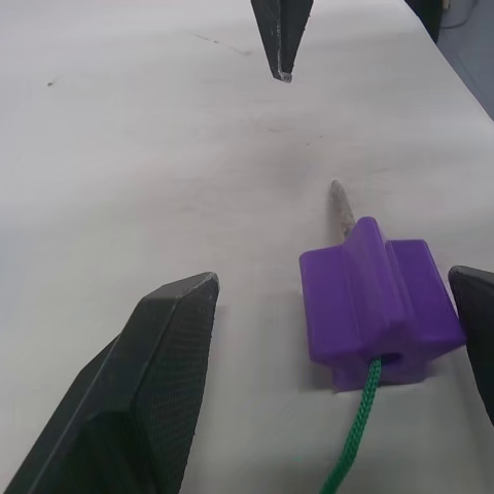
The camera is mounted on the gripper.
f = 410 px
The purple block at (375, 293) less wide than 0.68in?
no
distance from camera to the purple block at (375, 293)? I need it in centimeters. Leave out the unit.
8.0
